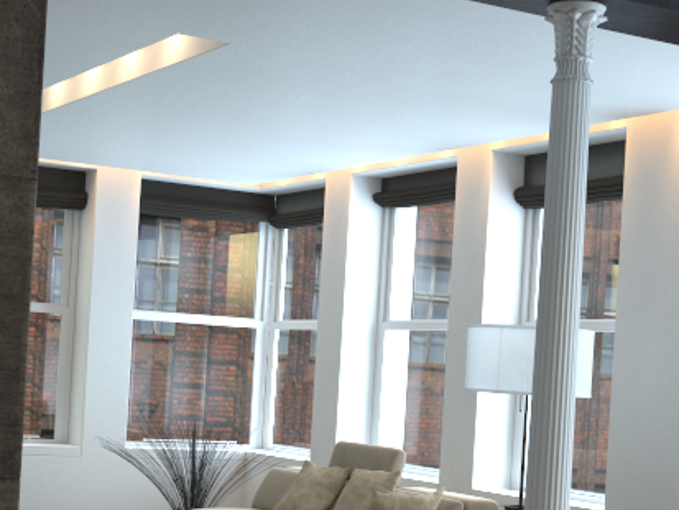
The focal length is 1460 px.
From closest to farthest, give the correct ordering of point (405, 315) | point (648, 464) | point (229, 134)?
point (648, 464)
point (229, 134)
point (405, 315)

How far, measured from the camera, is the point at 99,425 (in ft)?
39.8

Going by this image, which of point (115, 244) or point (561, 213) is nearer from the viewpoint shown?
point (561, 213)

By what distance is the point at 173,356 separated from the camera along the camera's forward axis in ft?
42.2

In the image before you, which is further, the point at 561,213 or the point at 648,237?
the point at 648,237

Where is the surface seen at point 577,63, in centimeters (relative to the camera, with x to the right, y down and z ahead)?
(92, -73, 574)

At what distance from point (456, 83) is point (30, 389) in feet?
18.8

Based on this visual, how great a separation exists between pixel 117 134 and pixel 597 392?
3754mm

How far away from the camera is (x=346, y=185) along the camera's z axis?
11.8 meters

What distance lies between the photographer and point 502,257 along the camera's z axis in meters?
10.1

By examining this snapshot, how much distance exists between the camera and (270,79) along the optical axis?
808 cm

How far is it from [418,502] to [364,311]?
135 inches

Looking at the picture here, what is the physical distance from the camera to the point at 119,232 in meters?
12.3

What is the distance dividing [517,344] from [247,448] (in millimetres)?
5828

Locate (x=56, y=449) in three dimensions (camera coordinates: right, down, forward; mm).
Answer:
(-2342, 1610, 11924)

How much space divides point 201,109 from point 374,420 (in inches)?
141

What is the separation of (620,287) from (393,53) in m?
2.44

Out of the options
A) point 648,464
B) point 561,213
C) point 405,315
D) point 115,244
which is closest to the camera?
point 561,213

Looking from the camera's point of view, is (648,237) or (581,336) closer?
(581,336)

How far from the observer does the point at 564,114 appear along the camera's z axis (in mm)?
5722

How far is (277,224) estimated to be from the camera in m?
13.2

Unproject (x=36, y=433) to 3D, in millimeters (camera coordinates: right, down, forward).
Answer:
(-2559, 1505, 12182)

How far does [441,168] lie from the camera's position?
11111 millimetres
